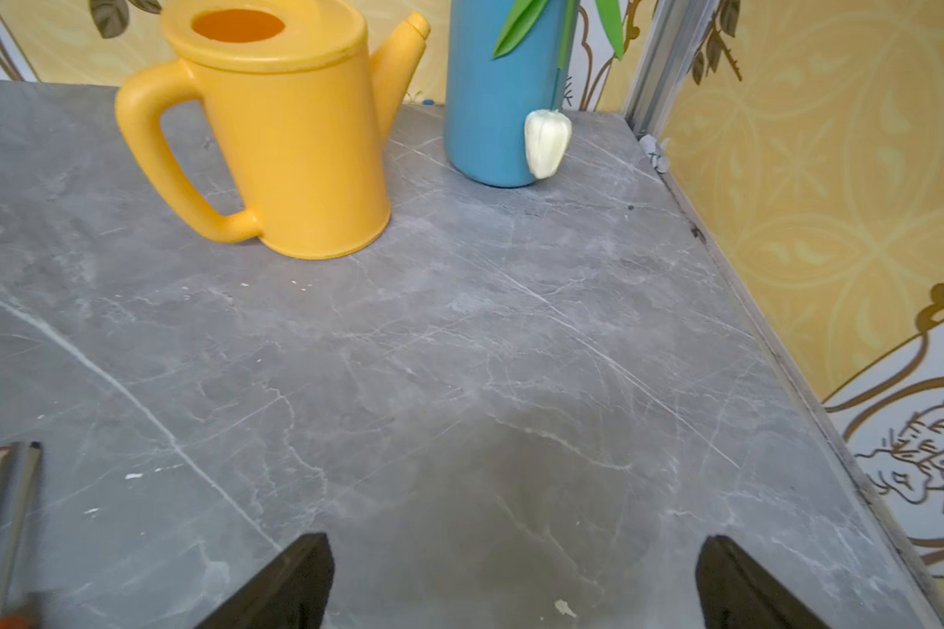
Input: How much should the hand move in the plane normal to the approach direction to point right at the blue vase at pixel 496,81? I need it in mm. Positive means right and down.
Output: -5, -110
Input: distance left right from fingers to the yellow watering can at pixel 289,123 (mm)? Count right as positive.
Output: -111
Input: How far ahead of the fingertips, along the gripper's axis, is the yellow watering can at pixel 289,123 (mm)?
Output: 165
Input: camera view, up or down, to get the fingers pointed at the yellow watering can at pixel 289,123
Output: up
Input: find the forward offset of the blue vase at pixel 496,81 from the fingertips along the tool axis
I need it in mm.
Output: 258
